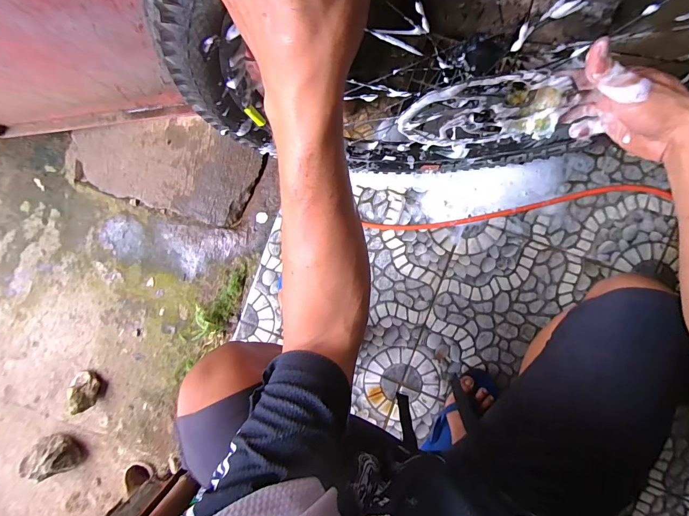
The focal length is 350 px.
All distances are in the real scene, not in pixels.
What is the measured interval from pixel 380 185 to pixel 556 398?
0.506m

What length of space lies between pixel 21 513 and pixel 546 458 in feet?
4.133

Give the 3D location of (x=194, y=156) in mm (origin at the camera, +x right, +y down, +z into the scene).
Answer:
(-356, -243, 827)

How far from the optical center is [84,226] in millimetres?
867

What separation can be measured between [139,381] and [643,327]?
1017mm

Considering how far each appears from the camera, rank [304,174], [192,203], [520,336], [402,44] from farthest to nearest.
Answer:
[192,203] > [520,336] > [402,44] > [304,174]

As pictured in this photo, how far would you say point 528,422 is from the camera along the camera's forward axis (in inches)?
19.19

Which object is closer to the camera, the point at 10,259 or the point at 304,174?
the point at 304,174

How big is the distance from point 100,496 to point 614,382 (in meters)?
1.164

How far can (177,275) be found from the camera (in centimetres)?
85.6

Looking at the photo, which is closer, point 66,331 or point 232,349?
point 232,349

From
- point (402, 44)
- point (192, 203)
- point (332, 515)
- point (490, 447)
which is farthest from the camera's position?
point (192, 203)

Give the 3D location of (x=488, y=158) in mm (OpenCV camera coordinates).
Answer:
(283, -196, 688)

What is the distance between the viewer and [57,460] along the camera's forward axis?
2.729 ft

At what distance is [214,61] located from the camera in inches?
13.13

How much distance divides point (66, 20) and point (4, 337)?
849 millimetres

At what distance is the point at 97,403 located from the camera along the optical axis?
87.9 centimetres

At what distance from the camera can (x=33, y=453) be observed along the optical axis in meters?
0.849

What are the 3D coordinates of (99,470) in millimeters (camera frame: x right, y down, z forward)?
(-625, 544, 890)

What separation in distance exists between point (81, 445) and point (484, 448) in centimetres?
97.1

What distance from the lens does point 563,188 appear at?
74.3 centimetres

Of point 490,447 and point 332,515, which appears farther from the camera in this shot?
point 490,447

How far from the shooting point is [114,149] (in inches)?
32.72
